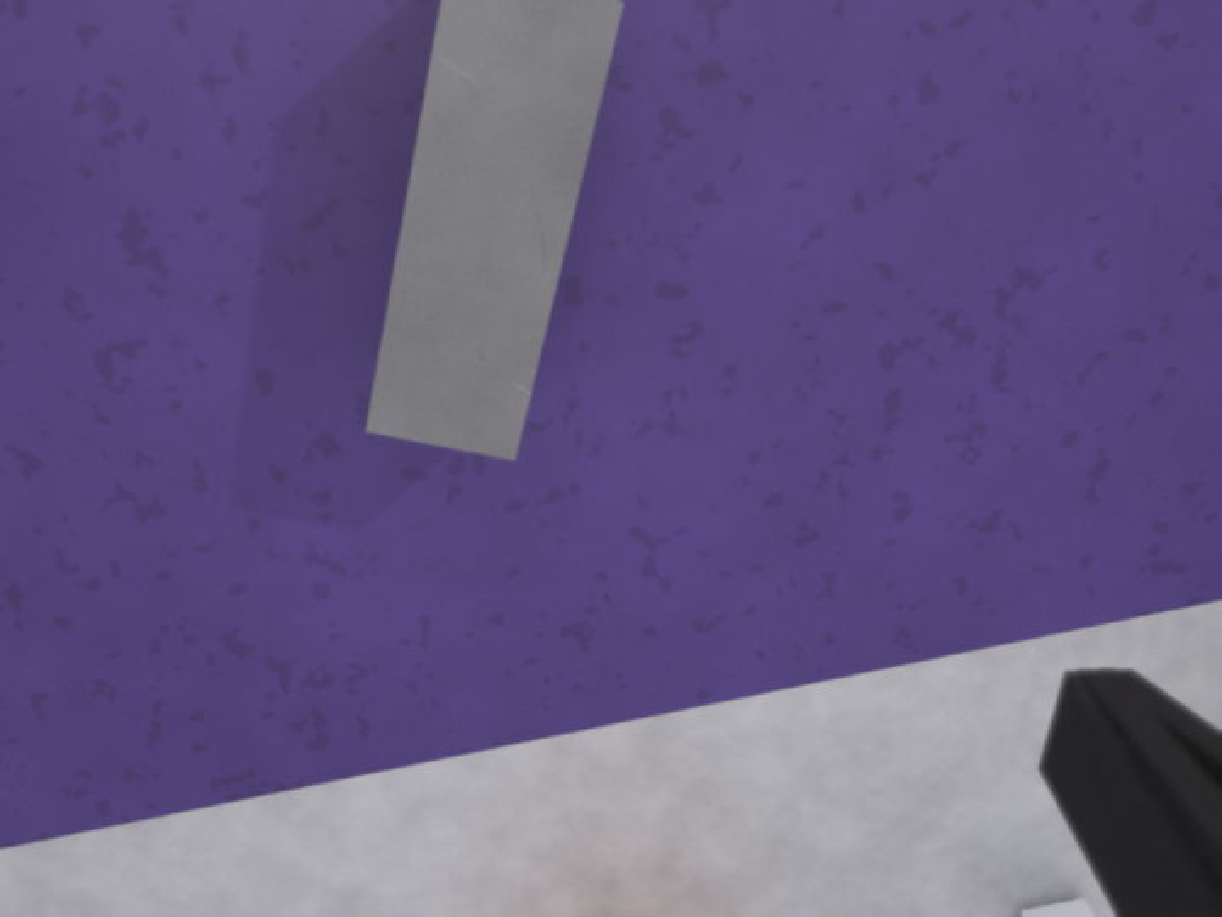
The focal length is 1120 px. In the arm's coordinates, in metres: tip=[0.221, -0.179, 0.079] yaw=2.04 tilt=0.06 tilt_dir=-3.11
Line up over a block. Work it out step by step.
Block: at (489, 216)
Where the gripper would land: (490, 228)
Offset right in the picture ≈ 0.000 m
Offset up in the picture ≈ 0.002 m
Picture right, in the arm's axes = (cos(yaw), sin(yaw)) = (cos(2.04), sin(2.04)) = (-0.452, 0.892)
Picture up, in the arm's axes = (-sin(yaw), cos(yaw)) = (-0.892, -0.452)
Move = offset right × picture right + offset up × picture up = 0.000 × (-0.452, 0.892) + 0.002 × (-0.892, -0.452) = (-0.002, -0.001) m
Target = tip + move = (0.221, -0.179) + (-0.002, -0.001) = (0.219, -0.180) m
Distance to move = √((-0.002)² + (-0.001)²) = 0.002 m
Lined up to begin with (within 0.02 m)? 0.002 < 0.02, so yes
